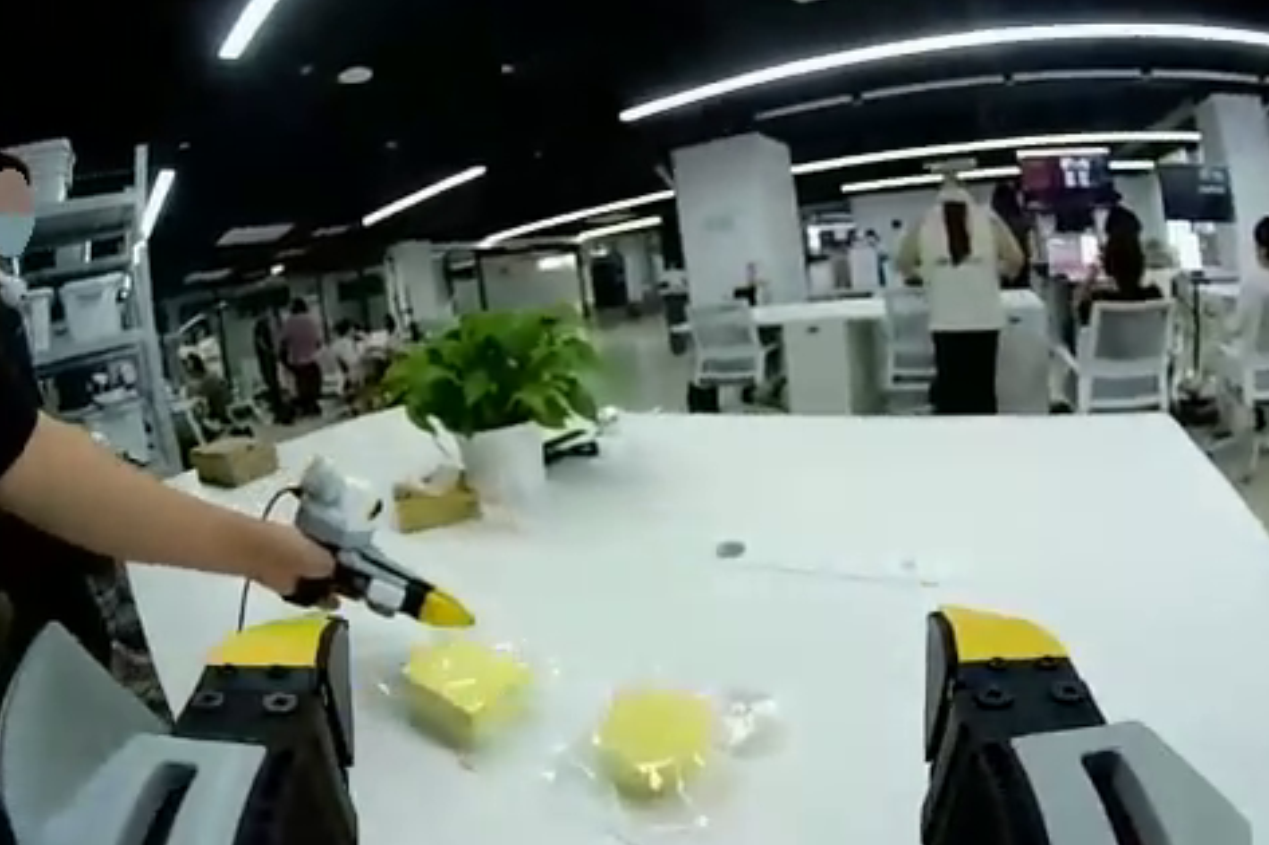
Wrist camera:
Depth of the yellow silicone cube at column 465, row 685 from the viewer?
Roughly 38.9 centimeters from the viewpoint.
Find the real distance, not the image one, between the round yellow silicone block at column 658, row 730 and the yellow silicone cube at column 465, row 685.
Around 16.2 centimeters.
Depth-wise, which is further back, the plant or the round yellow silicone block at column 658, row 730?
It would be the plant.
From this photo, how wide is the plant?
18.8 centimeters wide.
